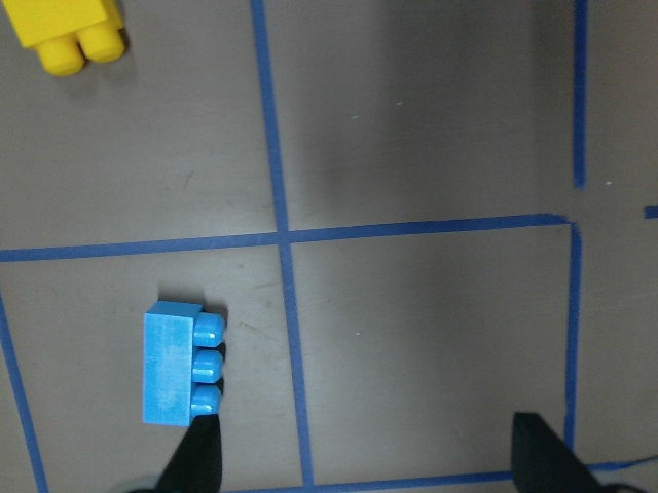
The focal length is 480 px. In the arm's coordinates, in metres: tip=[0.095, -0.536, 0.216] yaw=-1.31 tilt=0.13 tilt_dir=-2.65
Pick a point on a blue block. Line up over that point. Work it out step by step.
Blue block: at (181, 367)
Spot straight below the gripper: (339, 256)
Gap right in the picture ≈ -0.125 m
Gap up in the picture ≈ -0.083 m
Picture right, in the arm's axes = (cos(yaw), sin(yaw)) = (cos(-1.31), sin(-1.31)) = (0.258, -0.966)
Picture up, in the arm's axes = (-sin(yaw), cos(yaw)) = (0.966, 0.258)
Move = gap right × picture right + gap up × picture up = -0.125 × (0.258, -0.966) + (-0.083) × (0.966, 0.258) = (-0.112, 0.099) m
Target = tip + move = (0.095, -0.536) + (-0.112, 0.099) = (-0.017, -0.437) m
Length of the move = √((-0.112)² + 0.099²) = 0.149 m
Lined up to begin with (within 0.02 m)? 0.149 ≥ 0.02, so no
